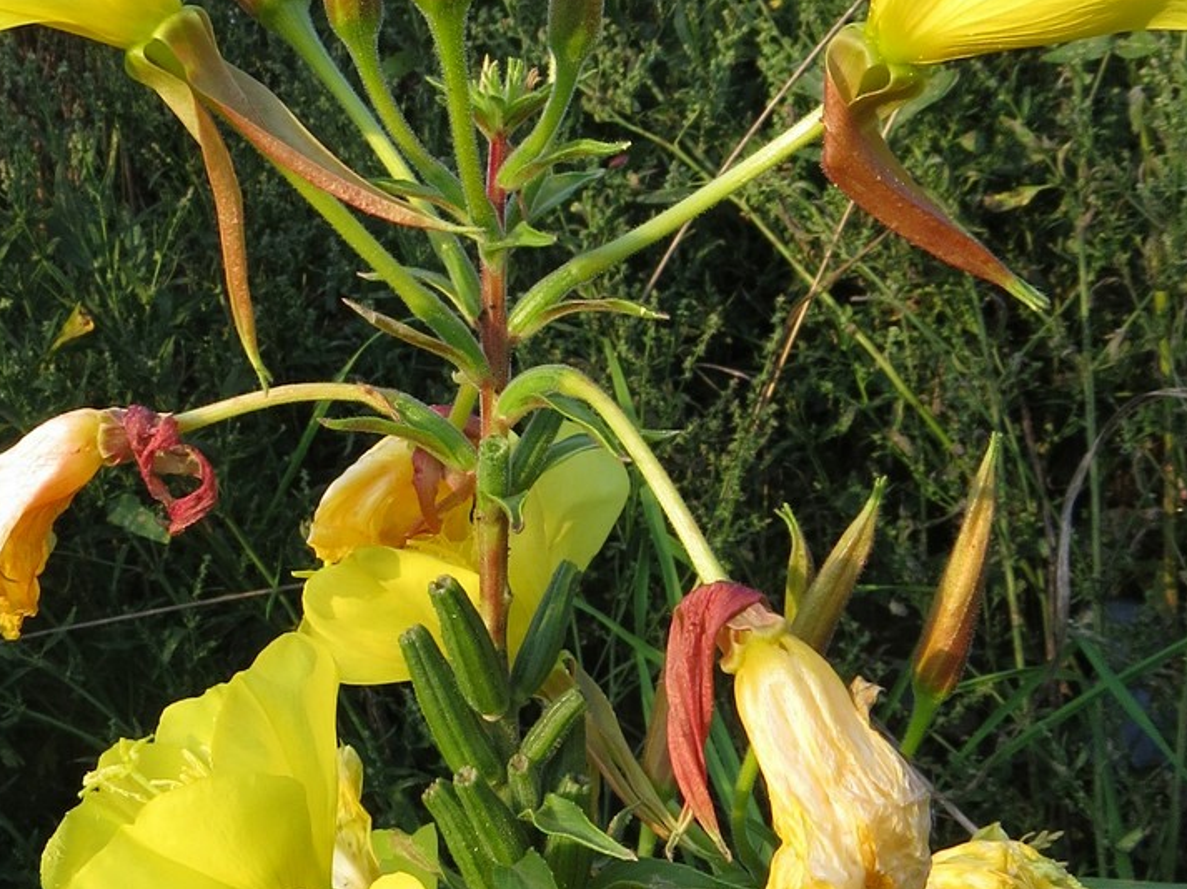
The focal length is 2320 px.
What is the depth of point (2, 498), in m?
0.241
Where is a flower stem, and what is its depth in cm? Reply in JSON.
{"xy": [660, 223], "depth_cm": 22.6}
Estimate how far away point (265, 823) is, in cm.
24.6
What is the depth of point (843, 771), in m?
0.216
